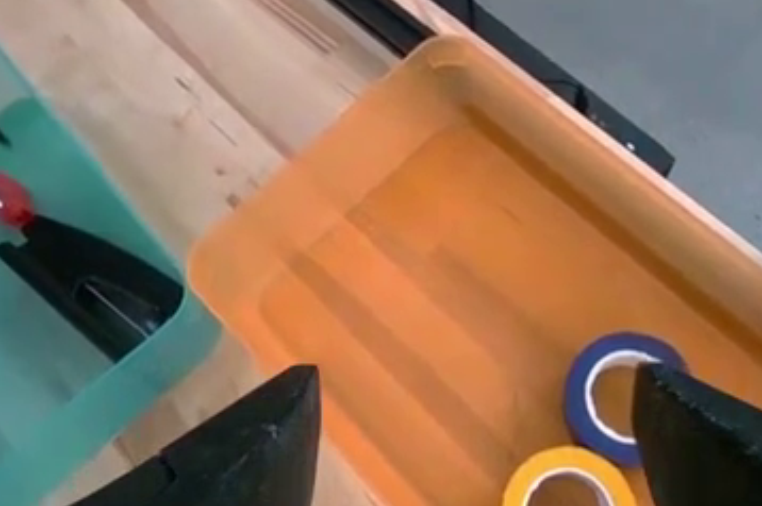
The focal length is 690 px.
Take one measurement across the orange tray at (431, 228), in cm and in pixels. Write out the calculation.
True span ≈ 21.2 cm
Opposite edges: (371, 483), (687, 195)
Span in pixels = sqrt((687 - 371)^2 + (483 - 195)^2) = 428 px
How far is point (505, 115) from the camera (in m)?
0.384
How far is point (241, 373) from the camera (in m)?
0.379
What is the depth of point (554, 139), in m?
0.363
